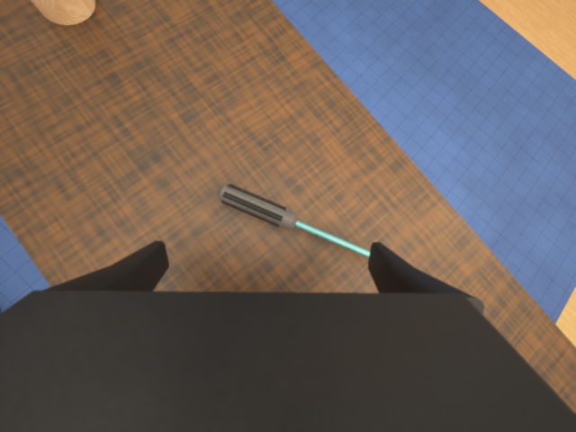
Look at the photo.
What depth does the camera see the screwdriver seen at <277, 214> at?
Close to 16.7cm.

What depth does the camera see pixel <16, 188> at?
Close to 16.5cm.

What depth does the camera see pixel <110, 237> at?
Close to 16.6cm.

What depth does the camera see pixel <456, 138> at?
Close to 21.1cm.

